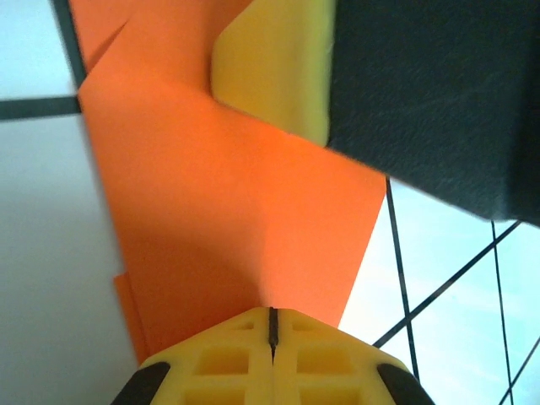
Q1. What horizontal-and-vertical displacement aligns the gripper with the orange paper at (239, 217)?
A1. left by 0.4 inches and up by 1.1 inches

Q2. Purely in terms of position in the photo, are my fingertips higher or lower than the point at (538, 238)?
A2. lower

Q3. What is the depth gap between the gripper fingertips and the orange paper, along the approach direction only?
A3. 0.5 inches

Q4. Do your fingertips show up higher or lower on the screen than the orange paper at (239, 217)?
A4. lower

